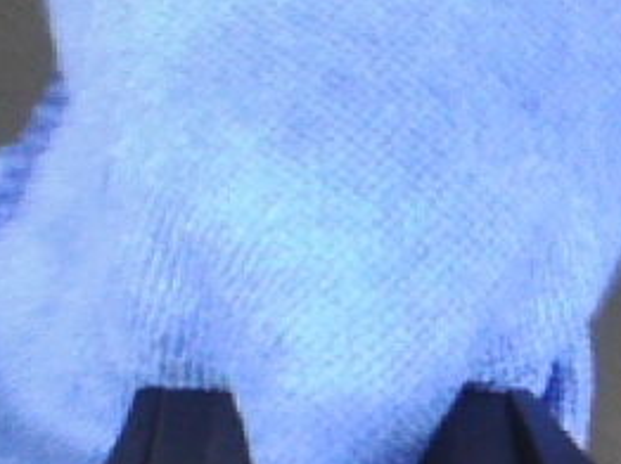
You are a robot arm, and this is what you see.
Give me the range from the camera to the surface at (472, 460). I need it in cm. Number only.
10.1
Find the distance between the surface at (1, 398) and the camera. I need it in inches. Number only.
5.3
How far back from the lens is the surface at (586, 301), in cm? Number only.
13.0
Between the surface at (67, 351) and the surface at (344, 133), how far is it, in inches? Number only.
1.5
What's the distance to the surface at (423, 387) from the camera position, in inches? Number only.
4.4
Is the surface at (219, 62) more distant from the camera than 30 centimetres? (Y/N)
N.
